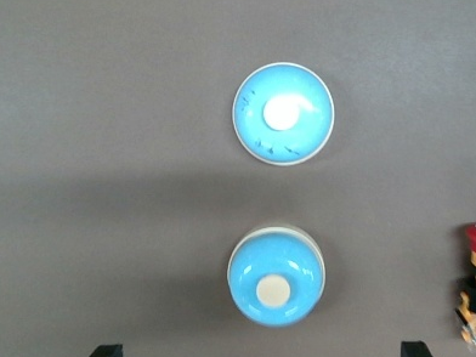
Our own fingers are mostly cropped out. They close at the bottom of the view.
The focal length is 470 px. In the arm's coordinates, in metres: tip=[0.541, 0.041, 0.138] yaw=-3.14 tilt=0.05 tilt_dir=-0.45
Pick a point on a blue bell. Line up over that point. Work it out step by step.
Blue bell: at (275, 277)
Going straight down, the gripper lands at: (281, 261)
Offset right in the image: about -0.004 m
Offset up in the image: about -0.009 m
Image right, in the arm's axes = (cos(yaw), sin(yaw)) = (cos(-3.14), sin(-3.14)) = (-1.000, -0.002)
Image up, in the arm's axes = (-sin(yaw), cos(yaw)) = (0.002, -1.000)
Move = offset right * image right + offset up * image up = -0.004 * (-1.000, -0.002) + (-0.009) * (0.002, -1.000) = (0.004, 0.009) m
New position = tip + move = (0.541, 0.041) + (0.004, 0.009) = (0.545, 0.050) m
Length of the move = sqrt(0.004^2 + 0.009^2) = 0.010 m
Lined up already (within 0.02 m)? 0.010 < 0.02, so yes
